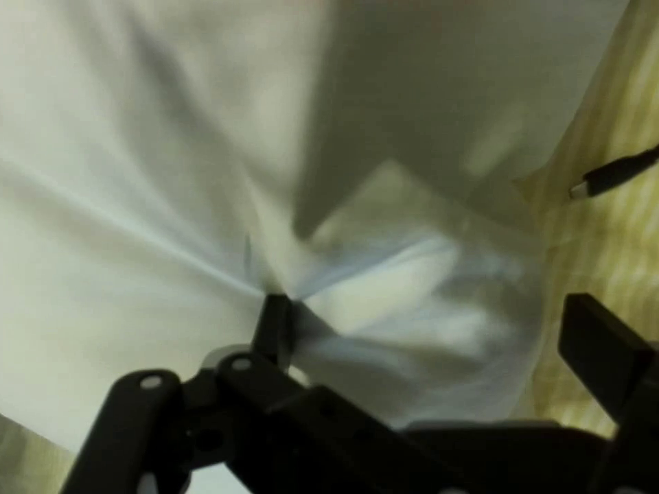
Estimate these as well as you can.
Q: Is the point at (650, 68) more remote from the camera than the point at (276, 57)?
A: yes
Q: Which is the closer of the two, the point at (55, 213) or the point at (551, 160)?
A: the point at (55, 213)
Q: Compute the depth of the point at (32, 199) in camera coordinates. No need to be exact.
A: 170 millimetres
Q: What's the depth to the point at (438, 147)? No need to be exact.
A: 156 millimetres
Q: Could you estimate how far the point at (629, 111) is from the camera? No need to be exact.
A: 200 millimetres
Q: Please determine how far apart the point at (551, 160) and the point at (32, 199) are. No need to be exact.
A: 203 millimetres
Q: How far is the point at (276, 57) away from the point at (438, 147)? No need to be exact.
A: 55 millimetres
